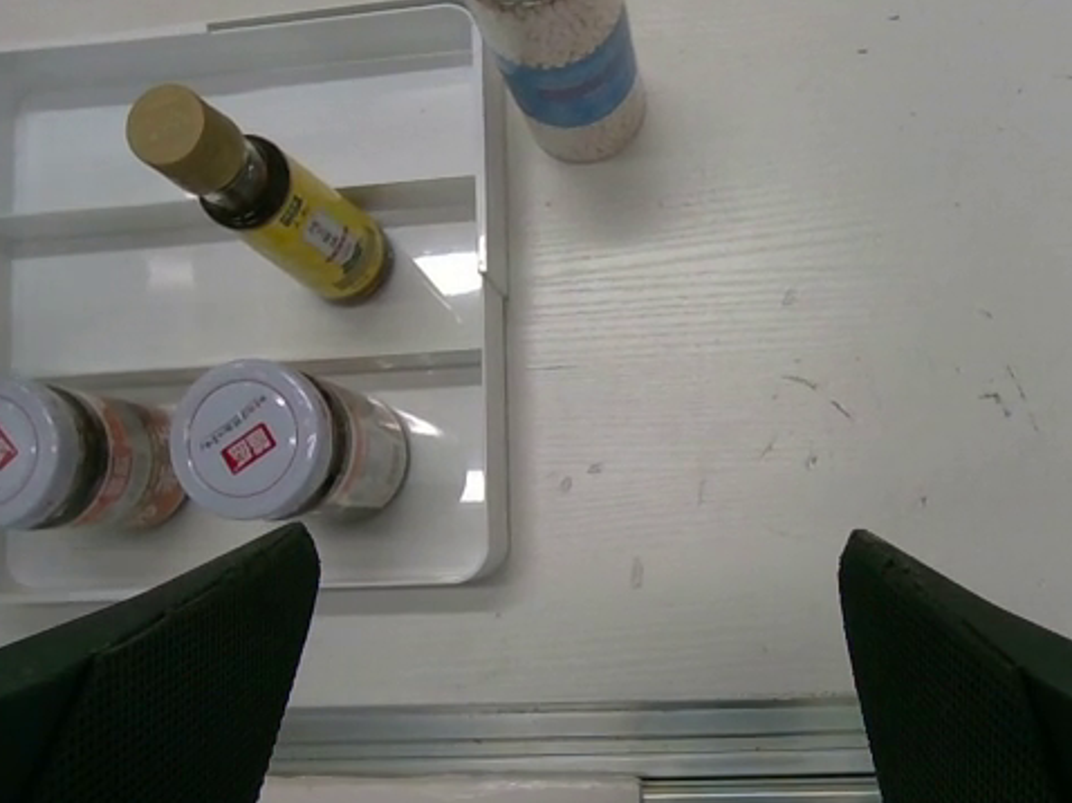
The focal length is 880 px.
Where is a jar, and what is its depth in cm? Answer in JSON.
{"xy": [276, 445], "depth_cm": 32.5}
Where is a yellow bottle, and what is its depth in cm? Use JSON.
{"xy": [245, 182], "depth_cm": 31.1}
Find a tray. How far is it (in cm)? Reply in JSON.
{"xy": [90, 281], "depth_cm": 44.5}
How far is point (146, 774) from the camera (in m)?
0.098
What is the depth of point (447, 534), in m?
0.412
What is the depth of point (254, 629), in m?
0.126
